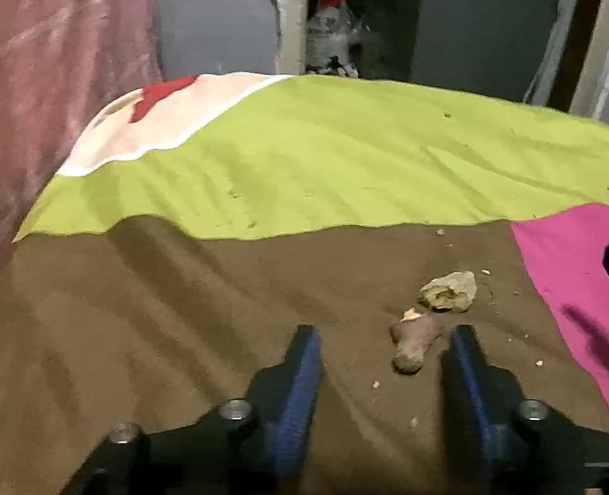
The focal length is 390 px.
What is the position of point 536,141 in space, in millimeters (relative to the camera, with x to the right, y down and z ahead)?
(160, -75, 229)

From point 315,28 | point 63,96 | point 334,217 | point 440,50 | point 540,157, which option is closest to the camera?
point 334,217

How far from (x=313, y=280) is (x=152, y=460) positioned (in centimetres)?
10.0

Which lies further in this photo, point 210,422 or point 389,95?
point 389,95

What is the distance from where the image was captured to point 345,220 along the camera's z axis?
183 millimetres

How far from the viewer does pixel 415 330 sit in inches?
5.08

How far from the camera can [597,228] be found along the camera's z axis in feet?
0.54

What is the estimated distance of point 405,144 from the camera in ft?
0.73

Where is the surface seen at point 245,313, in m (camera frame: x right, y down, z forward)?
(-0.022, 0.024, 0.142)

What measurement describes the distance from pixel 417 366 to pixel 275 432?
6.2 centimetres

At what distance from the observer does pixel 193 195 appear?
19.6 cm

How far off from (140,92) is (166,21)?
0.36 meters

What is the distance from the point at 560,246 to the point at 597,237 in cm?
2.7

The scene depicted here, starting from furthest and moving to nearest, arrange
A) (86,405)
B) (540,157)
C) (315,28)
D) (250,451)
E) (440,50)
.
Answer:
(315,28)
(440,50)
(540,157)
(86,405)
(250,451)

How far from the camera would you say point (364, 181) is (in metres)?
0.20

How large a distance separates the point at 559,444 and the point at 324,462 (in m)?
0.07

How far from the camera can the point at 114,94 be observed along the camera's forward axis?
1.196 ft

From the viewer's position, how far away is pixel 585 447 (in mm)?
56

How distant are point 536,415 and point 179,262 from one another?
0.457ft

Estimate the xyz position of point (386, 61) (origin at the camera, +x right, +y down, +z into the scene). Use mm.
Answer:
(254, -621, 1163)

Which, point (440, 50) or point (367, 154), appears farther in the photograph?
point (440, 50)

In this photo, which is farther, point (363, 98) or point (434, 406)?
point (363, 98)

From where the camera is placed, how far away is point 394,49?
1.08m
